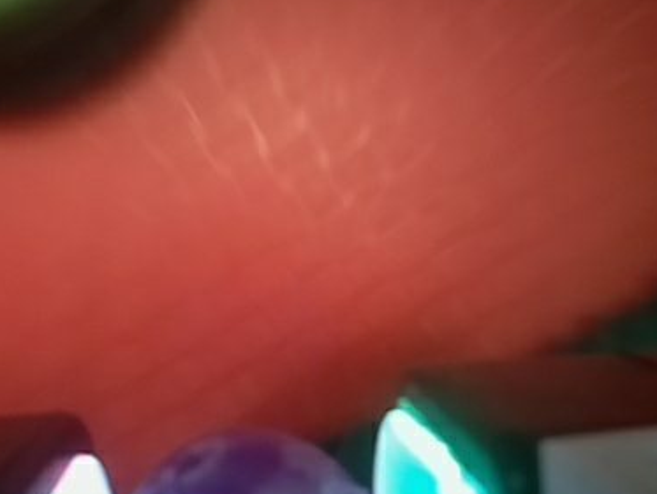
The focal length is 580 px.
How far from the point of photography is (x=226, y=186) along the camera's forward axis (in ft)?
0.325

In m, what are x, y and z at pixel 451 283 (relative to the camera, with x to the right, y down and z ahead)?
(0.021, 0.006, 0.104)

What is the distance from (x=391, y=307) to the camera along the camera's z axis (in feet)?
0.340

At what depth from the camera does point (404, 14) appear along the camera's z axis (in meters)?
0.100

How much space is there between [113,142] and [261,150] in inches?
1.01

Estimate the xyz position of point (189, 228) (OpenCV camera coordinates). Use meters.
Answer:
(-0.024, -0.003, 0.099)

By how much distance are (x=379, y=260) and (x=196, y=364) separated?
37 millimetres

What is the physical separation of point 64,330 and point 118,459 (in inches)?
0.99

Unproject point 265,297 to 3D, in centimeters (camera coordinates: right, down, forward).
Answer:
(-1.1, 0.9, 10.1)

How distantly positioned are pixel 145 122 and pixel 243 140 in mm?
17

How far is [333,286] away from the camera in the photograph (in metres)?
0.102

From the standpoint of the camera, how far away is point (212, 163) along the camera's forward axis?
98mm

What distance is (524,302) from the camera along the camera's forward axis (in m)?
0.106

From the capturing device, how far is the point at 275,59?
9.8 centimetres

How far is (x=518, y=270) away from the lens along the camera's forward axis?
0.105 m

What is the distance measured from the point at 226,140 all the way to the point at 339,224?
2.4 centimetres

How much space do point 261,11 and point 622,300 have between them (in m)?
0.081

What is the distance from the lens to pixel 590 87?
0.104 meters
